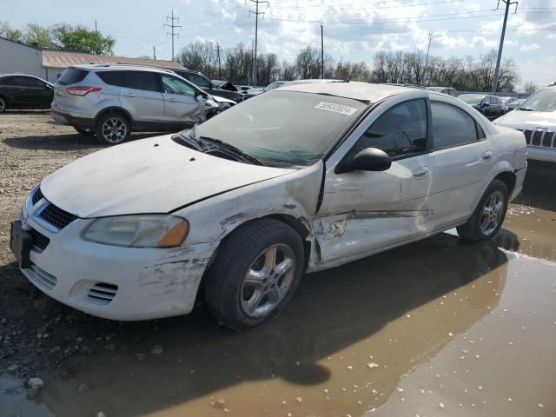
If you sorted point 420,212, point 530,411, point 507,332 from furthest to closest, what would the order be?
point 420,212 > point 507,332 > point 530,411

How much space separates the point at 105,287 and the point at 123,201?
0.51 metres

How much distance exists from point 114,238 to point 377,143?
214cm

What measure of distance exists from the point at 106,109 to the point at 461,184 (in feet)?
25.4

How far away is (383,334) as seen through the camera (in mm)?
3406

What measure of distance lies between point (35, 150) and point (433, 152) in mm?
7689

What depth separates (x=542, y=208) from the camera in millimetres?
7176

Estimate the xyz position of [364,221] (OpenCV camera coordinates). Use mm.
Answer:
(669, 98, 3746)

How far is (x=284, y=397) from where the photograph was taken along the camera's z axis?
2664 millimetres

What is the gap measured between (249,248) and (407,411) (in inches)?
50.0

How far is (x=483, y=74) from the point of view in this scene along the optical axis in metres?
71.9

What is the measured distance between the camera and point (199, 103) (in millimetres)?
11383

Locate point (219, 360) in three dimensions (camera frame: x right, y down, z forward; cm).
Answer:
(-36, 92, 293)

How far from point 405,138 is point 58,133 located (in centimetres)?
1016

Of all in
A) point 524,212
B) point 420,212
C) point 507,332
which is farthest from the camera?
point 524,212

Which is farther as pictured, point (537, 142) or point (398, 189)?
point (537, 142)

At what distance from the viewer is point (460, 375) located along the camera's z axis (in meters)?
2.98

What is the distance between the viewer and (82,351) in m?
2.89

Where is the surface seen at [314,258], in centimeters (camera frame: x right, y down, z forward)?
(27, 36, 348)

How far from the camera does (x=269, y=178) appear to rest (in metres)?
3.17

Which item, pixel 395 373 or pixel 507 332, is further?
pixel 507 332

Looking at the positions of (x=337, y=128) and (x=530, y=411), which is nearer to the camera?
(x=530, y=411)

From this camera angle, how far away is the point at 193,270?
9.23ft
